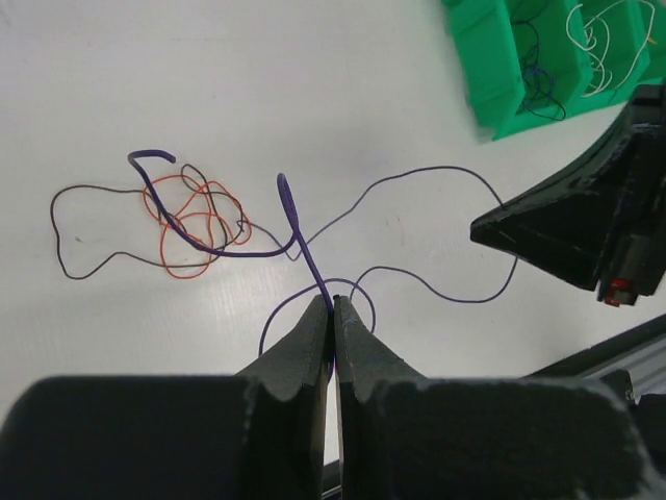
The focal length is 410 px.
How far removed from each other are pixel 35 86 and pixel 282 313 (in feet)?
0.943

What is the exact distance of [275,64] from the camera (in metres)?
0.418

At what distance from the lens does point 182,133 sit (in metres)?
0.379

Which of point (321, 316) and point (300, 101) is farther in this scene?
point (300, 101)

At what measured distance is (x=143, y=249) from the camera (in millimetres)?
361

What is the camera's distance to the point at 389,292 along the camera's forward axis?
459 mm

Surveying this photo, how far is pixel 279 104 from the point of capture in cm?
41.8

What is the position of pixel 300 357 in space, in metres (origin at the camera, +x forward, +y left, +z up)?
(0.087, 0.007, -0.022)

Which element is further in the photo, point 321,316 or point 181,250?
point 181,250

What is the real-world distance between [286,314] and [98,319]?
0.167m

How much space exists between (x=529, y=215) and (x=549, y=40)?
39.6cm

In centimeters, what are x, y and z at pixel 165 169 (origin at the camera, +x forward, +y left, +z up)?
(37.2, 15.5, 8.0)

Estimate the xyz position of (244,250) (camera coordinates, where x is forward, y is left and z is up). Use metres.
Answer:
(0.397, 0.089, 0.006)

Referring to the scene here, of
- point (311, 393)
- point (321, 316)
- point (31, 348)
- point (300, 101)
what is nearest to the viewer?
point (311, 393)

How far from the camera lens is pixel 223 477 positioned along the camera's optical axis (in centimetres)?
2.9

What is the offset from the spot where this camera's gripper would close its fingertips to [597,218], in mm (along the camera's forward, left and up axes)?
(60, -138, 37)

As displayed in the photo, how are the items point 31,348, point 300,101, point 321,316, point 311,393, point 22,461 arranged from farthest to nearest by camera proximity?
1. point 300,101
2. point 31,348
3. point 321,316
4. point 311,393
5. point 22,461

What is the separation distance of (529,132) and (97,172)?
52.5 centimetres

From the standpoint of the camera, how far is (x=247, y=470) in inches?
1.27

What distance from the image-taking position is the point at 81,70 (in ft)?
1.145

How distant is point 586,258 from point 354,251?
24.8cm

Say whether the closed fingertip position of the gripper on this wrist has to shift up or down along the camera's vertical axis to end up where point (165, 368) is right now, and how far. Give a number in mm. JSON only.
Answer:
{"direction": "down", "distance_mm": 83}

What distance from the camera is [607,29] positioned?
0.544m

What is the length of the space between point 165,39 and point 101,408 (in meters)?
0.430

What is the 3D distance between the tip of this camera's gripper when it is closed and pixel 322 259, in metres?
0.280

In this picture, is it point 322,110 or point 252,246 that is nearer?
point 252,246

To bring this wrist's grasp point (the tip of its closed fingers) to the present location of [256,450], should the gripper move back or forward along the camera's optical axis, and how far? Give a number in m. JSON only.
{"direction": "back", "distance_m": 0.114}
